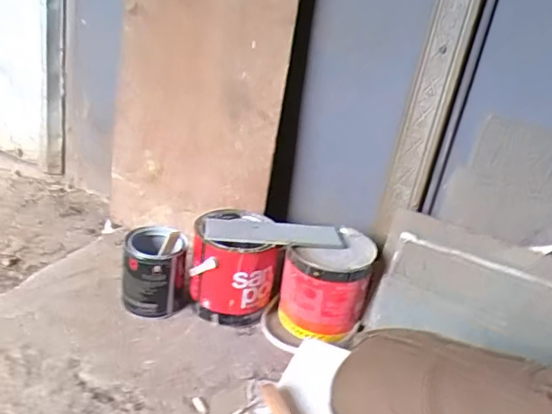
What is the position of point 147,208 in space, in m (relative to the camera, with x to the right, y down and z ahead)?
(-0.277, 0.002, 1.146)

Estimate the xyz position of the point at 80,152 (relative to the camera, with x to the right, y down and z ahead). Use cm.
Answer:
(-49.4, -13.8, 134.7)

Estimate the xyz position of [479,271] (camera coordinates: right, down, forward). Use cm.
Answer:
(34.8, 11.0, 91.1)

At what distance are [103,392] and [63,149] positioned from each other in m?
0.80

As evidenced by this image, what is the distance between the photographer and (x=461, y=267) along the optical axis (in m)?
0.92

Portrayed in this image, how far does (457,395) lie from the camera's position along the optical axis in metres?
0.43

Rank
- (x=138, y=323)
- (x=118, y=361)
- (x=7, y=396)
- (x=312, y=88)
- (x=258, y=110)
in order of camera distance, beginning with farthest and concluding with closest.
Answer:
(x=312, y=88) > (x=258, y=110) > (x=138, y=323) > (x=118, y=361) > (x=7, y=396)

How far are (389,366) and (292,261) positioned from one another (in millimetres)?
430

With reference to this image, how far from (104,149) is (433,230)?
814mm

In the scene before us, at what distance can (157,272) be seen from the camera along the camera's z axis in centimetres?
88.4

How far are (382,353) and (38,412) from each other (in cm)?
48.6

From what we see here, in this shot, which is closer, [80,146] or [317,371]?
[317,371]

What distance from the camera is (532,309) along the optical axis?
88.0cm

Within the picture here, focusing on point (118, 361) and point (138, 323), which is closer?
point (118, 361)

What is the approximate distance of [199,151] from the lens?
3.638ft

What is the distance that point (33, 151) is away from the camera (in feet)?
4.67

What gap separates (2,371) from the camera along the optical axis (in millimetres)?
763

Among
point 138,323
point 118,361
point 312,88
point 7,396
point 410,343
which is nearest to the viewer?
point 410,343

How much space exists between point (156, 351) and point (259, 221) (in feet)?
0.94

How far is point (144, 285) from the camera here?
889 millimetres

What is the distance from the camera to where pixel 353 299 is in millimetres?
911

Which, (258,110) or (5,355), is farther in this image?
(258,110)

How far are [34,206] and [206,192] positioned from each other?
459 millimetres
